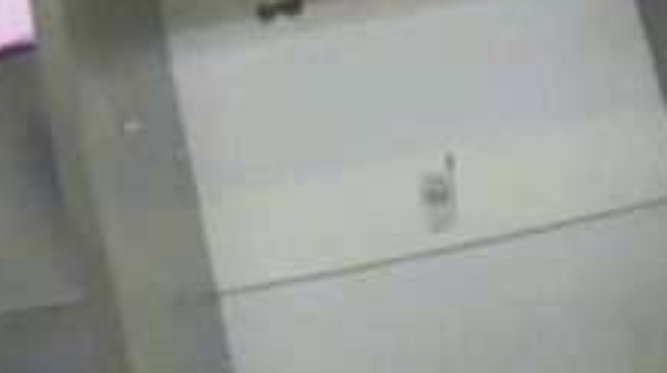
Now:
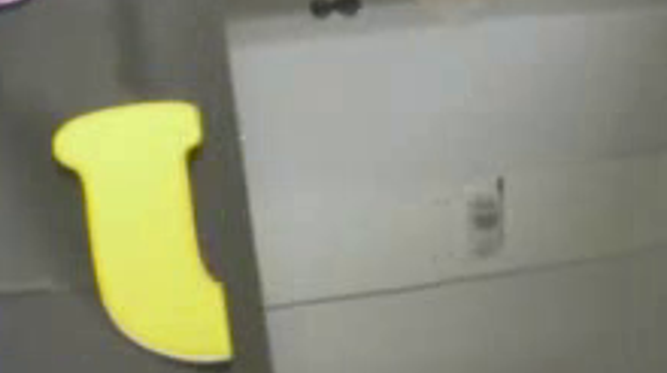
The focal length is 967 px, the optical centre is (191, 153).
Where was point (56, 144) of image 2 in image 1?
hidden
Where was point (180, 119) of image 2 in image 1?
hidden
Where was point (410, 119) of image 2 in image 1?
[355, 107]
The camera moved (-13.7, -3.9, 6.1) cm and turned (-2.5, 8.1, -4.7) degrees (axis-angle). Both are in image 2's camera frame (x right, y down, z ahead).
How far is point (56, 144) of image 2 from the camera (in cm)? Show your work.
In image 1: hidden, so can't triangulate
Estimated depth ≈ 110.7 cm
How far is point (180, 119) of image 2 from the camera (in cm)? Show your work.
In image 1: hidden, so can't triangulate
Estimated depth ≈ 110.1 cm
